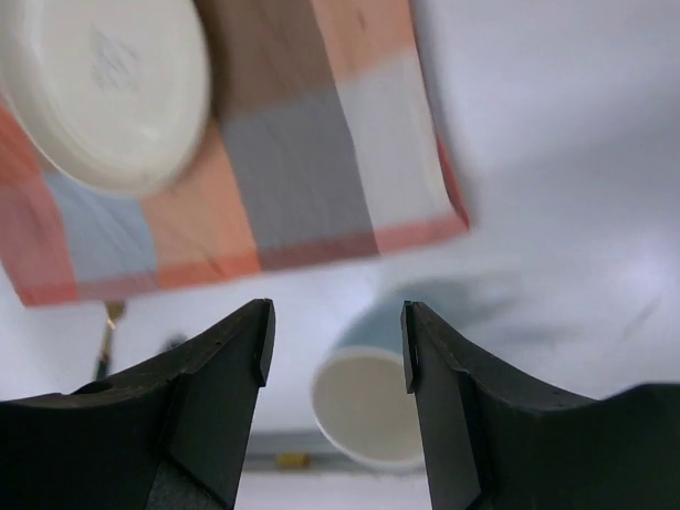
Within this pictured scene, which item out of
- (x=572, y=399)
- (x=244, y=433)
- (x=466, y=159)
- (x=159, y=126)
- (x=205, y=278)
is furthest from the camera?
(x=205, y=278)

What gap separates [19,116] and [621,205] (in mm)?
458

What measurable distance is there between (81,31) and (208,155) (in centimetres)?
13.5

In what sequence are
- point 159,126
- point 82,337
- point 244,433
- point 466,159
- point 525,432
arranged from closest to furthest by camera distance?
1. point 525,432
2. point 244,433
3. point 466,159
4. point 159,126
5. point 82,337

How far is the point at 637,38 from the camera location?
22.6 centimetres

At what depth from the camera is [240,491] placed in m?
0.47

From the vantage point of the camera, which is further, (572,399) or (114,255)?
(114,255)

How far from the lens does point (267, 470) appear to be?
44.6 cm

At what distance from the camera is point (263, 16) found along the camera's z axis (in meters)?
0.29

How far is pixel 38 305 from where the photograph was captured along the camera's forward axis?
1.530 feet

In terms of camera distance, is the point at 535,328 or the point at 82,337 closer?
the point at 535,328

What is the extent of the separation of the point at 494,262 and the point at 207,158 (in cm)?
22.9

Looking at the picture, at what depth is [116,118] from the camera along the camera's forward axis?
0.35m

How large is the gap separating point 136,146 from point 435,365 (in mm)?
338

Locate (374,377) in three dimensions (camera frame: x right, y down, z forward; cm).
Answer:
(2.0, 7.1, 25.0)

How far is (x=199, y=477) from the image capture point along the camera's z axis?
88mm

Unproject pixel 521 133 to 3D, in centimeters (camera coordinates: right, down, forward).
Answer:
(11.1, -7.5, 26.1)

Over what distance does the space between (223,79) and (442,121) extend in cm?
15.9

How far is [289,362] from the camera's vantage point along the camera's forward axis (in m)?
0.39

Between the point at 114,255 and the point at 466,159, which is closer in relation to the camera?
the point at 466,159

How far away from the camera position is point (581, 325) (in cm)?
29.0

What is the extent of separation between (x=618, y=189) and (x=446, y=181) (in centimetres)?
10.3

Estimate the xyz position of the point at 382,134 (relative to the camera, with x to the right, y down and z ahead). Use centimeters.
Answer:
(2.8, -7.9, 28.4)
